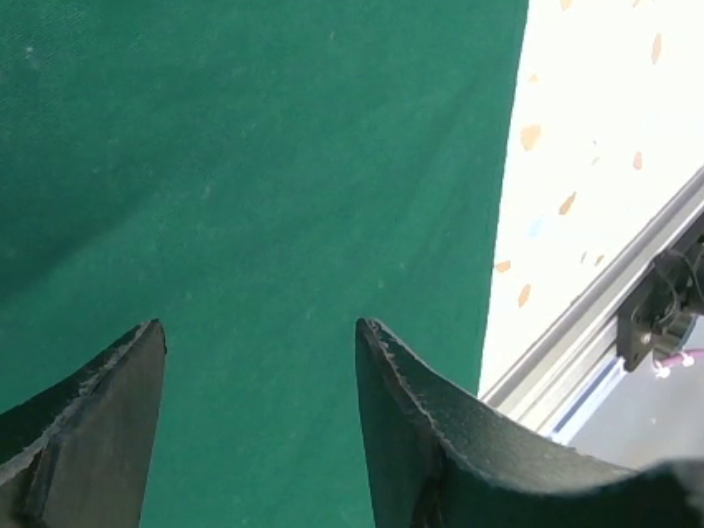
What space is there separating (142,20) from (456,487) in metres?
0.143

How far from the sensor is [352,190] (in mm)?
241

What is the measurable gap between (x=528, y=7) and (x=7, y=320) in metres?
0.236

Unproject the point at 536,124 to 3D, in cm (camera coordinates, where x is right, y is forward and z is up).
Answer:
(9.0, 32.2, 6.9)

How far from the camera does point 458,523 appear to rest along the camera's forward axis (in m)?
0.067

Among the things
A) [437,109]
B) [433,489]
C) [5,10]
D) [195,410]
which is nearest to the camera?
[433,489]

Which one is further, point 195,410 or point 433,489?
point 195,410

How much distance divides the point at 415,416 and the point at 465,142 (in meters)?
0.205

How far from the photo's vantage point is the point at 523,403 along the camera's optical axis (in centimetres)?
42.5

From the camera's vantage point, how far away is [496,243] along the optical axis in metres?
0.329

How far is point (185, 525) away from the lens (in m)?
0.243

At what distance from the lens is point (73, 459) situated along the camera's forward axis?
0.081 metres

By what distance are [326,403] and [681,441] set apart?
1.930 feet

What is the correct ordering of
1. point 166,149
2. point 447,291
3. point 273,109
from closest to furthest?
point 166,149 → point 273,109 → point 447,291

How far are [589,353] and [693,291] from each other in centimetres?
11.0

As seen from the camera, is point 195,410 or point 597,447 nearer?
point 195,410

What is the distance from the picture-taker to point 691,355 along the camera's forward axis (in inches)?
24.03

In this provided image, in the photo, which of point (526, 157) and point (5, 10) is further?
point (526, 157)

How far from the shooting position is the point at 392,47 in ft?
0.750

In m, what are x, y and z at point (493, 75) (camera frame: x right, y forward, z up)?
(0.060, 0.276, 0.081)

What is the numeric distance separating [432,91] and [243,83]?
0.090 metres

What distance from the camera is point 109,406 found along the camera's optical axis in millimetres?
97

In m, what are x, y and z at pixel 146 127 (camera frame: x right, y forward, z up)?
(-0.057, 0.173, 0.038)
